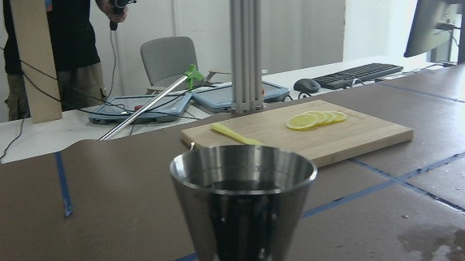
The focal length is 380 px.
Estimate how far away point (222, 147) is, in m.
0.208
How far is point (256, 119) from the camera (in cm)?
73.3
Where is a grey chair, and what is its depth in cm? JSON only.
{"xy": [165, 58], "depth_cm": 238.1}
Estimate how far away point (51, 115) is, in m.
1.241
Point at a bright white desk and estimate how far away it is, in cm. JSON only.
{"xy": [0, 144], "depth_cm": 105.5}
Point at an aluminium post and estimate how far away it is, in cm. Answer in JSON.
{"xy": [245, 2], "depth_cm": 74.8}
